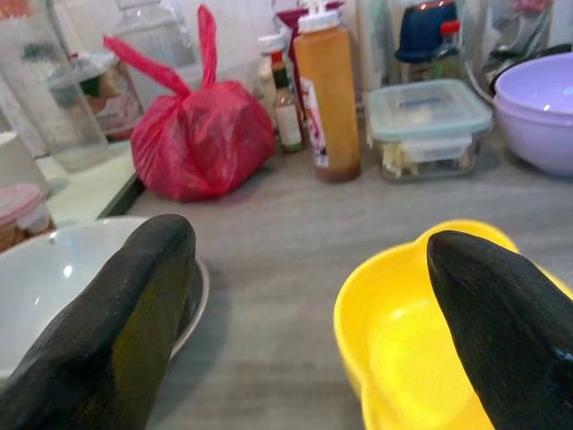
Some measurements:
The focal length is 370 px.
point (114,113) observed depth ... 61 centimeters
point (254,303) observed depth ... 27 centimeters
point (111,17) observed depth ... 61 centimeters
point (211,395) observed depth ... 22 centimeters
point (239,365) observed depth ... 23 centimeters
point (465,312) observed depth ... 8 centimeters
